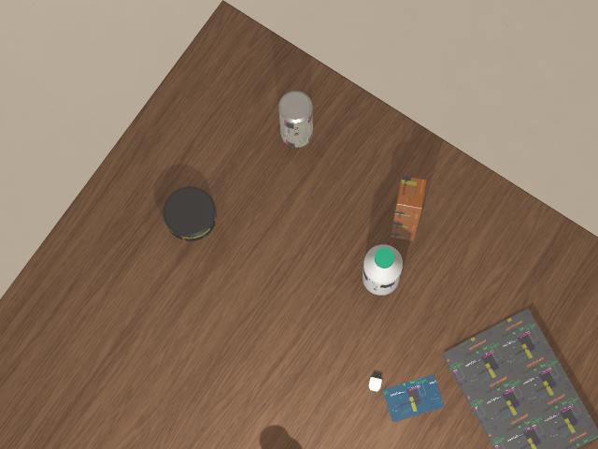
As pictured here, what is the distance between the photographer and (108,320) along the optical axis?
2359mm

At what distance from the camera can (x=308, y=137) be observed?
2400 millimetres

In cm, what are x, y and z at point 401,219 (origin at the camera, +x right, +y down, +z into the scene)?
(15.8, -0.8, 227.1)

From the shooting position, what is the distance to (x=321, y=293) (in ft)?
7.761

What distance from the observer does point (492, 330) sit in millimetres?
2333

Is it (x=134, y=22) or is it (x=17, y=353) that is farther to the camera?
(x=134, y=22)

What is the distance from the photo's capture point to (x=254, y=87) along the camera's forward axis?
8.063ft

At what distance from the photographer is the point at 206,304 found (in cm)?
236.4

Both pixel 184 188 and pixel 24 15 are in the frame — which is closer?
pixel 184 188

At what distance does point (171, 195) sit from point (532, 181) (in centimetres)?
99.4

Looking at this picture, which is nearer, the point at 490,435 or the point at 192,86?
the point at 490,435

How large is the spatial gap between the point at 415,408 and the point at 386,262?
250 millimetres

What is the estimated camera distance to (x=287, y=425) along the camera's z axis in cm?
231.2

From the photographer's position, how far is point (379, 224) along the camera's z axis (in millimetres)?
2394

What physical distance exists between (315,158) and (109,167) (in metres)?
0.339

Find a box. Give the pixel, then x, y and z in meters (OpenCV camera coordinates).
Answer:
(408, 208), at (0.165, -0.025, 2.204)

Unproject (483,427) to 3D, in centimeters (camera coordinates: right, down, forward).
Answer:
(28.8, 31.6, 229.5)

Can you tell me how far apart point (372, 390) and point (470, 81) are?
3.377ft

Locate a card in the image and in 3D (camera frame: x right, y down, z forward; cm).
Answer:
(413, 398), at (18.1, 27.3, 231.9)
